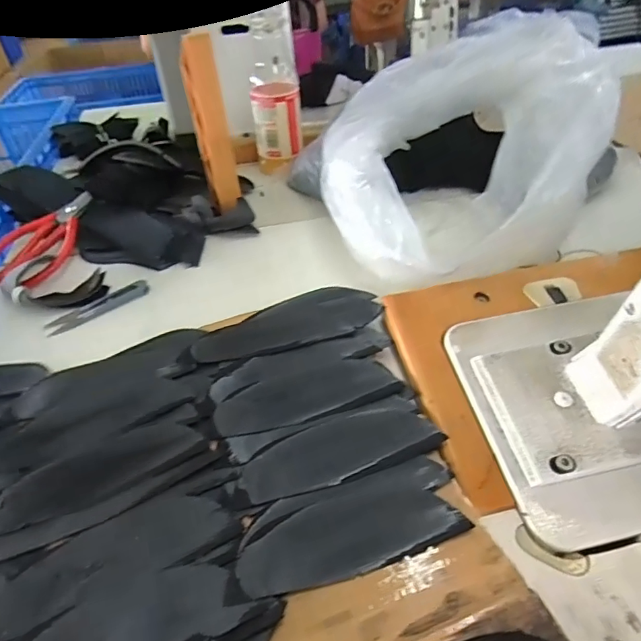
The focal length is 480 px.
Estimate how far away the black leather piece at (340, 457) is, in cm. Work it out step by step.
Edge pixels: (239, 487), (429, 420)
Physical size ≈ 13.9 cm
Apparent size = √((429 − 239)² + (487 − 420)²) = 201 px
Distance from the camera = focal length × physical size ÷ apparent size = 480 × 13.9 ÷ 201 = 33.2 cm
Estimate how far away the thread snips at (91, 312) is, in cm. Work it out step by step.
Edge pixels: (46, 330), (148, 283)
Physical size ≈ 11.2 cm
Apparent size = √((148 − 46)² + (330 − 283)²) = 112 px
Distance from the camera = focal length × physical size ÷ apparent size = 480 × 11.2 ÷ 112 = 48.0 cm
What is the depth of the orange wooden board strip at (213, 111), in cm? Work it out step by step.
Edge pixels: (191, 33), (227, 209)
Physical size ≈ 20.1 cm
Apparent size = √((227 − 191)² + (209 − 33)²) = 180 px
Distance from the camera = focal length × physical size ÷ apparent size = 480 × 20.1 ÷ 180 = 53.6 cm
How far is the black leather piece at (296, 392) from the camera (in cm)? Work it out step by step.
Edge pixels: (213, 422), (390, 372)
Physical size ≈ 14.3 cm
Apparent size = √((390 − 213)² + (422 − 372)²) = 184 px
Distance from the camera = focal length × physical size ÷ apparent size = 480 × 14.3 ÷ 184 = 37.3 cm
